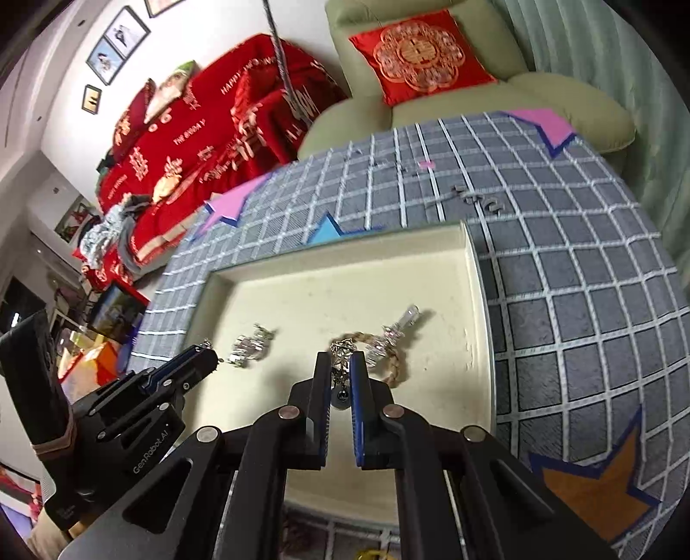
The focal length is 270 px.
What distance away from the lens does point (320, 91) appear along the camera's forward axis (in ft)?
3.262

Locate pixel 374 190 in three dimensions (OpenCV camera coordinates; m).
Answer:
(0.044, -0.126, 0.301)

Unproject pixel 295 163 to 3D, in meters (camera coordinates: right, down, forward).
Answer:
(-0.079, -0.245, 0.449)

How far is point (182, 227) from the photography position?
3.831ft

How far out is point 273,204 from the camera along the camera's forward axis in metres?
0.388

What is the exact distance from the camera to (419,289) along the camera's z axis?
0.207 metres

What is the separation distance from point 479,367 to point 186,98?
1868 millimetres

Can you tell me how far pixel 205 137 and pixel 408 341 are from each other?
1707 mm

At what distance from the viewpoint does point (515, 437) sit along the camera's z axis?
122mm

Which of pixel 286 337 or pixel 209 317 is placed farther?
pixel 209 317

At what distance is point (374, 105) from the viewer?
67.7 centimetres

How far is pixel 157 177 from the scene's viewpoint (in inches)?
59.58

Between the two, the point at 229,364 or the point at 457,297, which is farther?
the point at 229,364

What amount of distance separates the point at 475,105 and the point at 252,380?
0.796 meters

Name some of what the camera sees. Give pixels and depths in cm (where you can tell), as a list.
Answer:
- matching silver earring (342, 351)
- cloth (591, 478)
- cream tray (477, 276): 16.1 cm
- silver brooch (399, 332): 18.4 cm
- gold rope bracelet (395, 366)

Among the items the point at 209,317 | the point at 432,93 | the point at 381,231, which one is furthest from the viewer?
the point at 432,93

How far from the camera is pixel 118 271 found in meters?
1.524

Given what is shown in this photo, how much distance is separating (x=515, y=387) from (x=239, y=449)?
16.4cm
